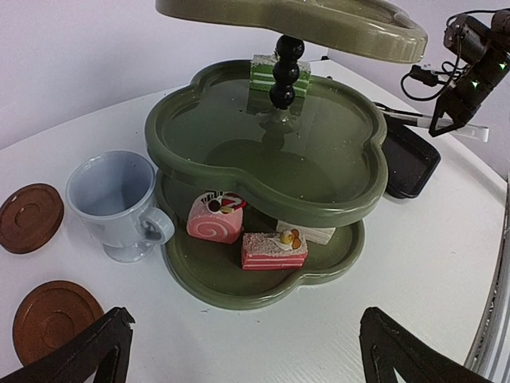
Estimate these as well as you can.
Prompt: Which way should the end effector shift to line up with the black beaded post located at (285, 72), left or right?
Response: Right.

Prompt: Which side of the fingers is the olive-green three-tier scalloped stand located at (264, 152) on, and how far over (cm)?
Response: 1.4 cm right.

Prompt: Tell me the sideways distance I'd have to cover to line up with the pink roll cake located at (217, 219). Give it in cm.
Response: 3.0 cm left.

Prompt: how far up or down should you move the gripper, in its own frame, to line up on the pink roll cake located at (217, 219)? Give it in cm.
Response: 6.0 cm down.

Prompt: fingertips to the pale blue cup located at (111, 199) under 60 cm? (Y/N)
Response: Y.

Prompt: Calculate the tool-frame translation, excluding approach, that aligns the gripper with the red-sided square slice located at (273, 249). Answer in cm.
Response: 2.6 cm right; 8.4 cm down.

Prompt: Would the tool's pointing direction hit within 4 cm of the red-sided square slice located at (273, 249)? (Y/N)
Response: N.

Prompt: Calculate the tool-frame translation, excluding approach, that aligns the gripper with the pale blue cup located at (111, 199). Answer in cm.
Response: 14.9 cm left; 4.2 cm down.

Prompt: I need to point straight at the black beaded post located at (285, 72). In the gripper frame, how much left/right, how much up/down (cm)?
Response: 3.2 cm right; 8.3 cm up.

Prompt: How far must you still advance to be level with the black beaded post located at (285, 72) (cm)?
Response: 16.8 cm.

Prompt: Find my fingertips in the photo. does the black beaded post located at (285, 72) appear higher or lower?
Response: Higher.

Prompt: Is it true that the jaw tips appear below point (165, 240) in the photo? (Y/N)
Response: Y.

